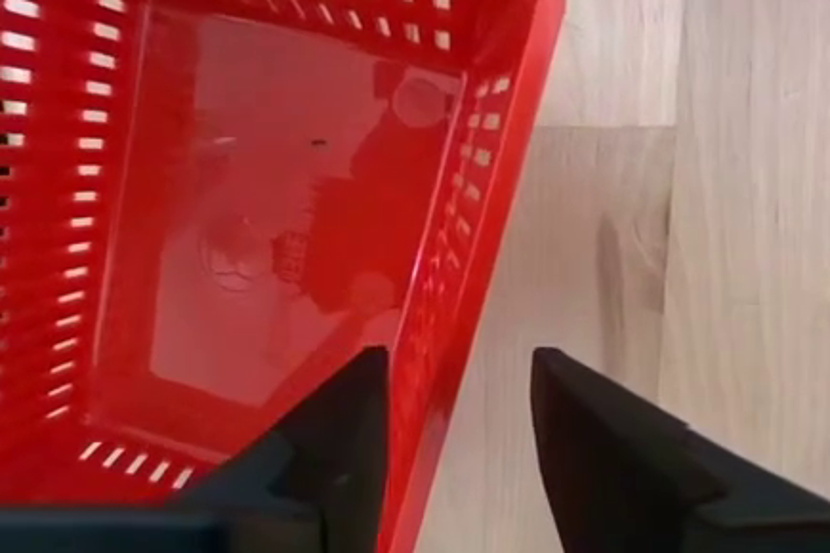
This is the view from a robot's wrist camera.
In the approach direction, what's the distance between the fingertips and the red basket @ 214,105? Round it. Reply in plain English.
To be level with the red basket @ 214,105, the gripper must still advance 7cm.
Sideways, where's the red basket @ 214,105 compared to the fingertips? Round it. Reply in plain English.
The side-to-side move that centers the gripper on the red basket @ 214,105 is 6cm left.
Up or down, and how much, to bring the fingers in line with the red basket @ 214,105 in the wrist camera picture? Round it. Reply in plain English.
Measured in the wrist cam image, the red basket @ 214,105's vertical distance from the end effector's aim line is 4cm up.
